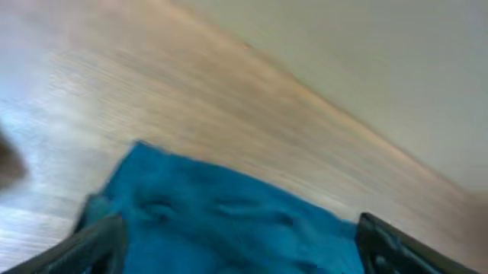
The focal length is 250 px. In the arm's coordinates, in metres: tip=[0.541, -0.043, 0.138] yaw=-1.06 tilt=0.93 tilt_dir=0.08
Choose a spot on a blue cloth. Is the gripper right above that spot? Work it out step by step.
Blue cloth: pixel (216, 223)
Spot straight below the gripper: (160, 226)
Gap right in the image ≈ 0.053 m
Gap up in the image ≈ 0.005 m
Image right, in the arm's axes = (cos(yaw), sin(yaw)) = (cos(-1.06), sin(-1.06)) = (0.489, -0.872)
Image up, in the arm's axes = (-sin(yaw), cos(yaw)) = (0.872, 0.489)
Move = gap right × image right + gap up × image up = 0.053 × (0.489, -0.872) + 0.005 × (0.872, 0.489) = (0.030, -0.044) m
Target = tip + move = (0.541, -0.043) + (0.030, -0.044) = (0.571, -0.087) m
Length of the move = √(0.030² + (-0.044)²) = 0.053 m
Lined up (within 0.02 m)? 0.053 ≥ 0.02, so no
